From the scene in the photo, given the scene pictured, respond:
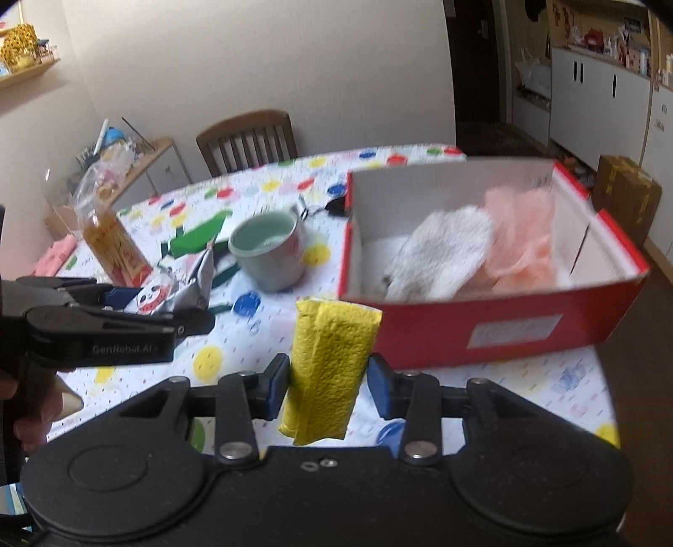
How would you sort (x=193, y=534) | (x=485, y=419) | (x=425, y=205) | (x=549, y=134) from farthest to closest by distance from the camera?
(x=549, y=134)
(x=425, y=205)
(x=485, y=419)
(x=193, y=534)

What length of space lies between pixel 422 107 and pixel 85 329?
1.383 m

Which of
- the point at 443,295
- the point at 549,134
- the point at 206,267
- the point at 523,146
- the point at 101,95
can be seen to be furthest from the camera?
the point at 523,146

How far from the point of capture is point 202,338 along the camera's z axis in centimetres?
34.8

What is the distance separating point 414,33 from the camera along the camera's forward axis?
2.952ft

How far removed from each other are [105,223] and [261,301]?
0.259 meters

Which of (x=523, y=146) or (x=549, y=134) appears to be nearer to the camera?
(x=549, y=134)

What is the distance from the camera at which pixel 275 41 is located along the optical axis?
925 millimetres

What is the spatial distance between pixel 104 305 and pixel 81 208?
0.822ft

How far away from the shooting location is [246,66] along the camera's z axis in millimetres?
990

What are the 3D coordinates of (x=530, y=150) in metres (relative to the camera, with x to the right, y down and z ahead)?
(1.648, -1.122, 2.027)

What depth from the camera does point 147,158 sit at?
102.1 centimetres

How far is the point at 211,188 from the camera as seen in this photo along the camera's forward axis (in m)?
0.664

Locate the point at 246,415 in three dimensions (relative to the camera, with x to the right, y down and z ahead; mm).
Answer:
(-22, 34, 76)

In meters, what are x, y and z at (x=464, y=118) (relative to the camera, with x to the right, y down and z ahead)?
(1.261, -1.584, 2.461)

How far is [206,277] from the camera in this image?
0.200 metres

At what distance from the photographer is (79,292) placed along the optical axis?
17.0 centimetres

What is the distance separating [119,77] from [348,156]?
1.197 m

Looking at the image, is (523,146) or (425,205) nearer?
(425,205)

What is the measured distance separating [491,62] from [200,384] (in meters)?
3.198

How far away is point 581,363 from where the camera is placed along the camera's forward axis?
0.741ft

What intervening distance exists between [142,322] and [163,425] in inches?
3.83

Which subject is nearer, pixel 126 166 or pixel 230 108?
pixel 126 166
